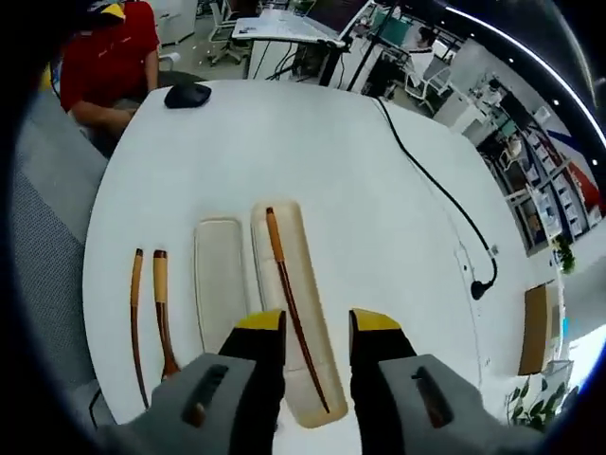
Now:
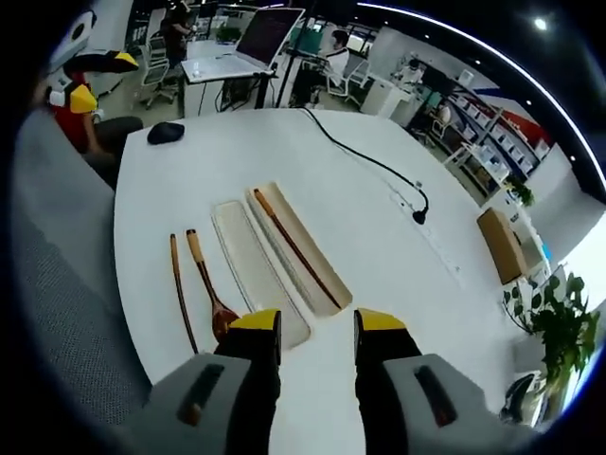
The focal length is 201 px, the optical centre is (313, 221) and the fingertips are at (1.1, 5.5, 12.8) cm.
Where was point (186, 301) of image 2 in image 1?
[140, 348]
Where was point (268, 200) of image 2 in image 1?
[281, 231]
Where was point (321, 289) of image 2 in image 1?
[311, 379]
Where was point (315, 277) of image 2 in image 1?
[308, 360]
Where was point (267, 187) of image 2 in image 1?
[289, 207]
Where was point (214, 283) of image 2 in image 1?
[172, 338]
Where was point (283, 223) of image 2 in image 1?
[291, 274]
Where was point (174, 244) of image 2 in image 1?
[139, 264]
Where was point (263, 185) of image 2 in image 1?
[284, 203]
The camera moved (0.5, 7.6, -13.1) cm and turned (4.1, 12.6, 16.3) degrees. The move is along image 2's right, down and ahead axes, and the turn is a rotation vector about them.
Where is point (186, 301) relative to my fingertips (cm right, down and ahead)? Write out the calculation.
Same point in image 1: (140, 348)
Lens distortion: too large to triangulate
Estimated depth ≈ 20.1 cm
Right of the camera ≈ -16.0 cm
Down from the camera ≈ 10.0 cm
From the fingertips = (right, down, depth) - fingertips = (-16.0, 10.0, 20.1) - (1.1, 5.5, 12.8) = (-17.1, 4.5, 7.3) cm
Between the fingers? no
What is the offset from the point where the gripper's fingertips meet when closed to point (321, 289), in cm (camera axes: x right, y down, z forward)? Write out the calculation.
Same point in image 1: (311, 379)
Lens distortion: too large to triangulate
Estimated depth ≈ 26.2 cm
Right of the camera ≈ 1.1 cm
Down from the camera ≈ 9.2 cm
From the fingertips = (right, down, depth) - fingertips = (1.1, 9.2, 26.2) - (1.1, 5.5, 12.8) = (0.0, 3.7, 13.4) cm
Between the fingers? no
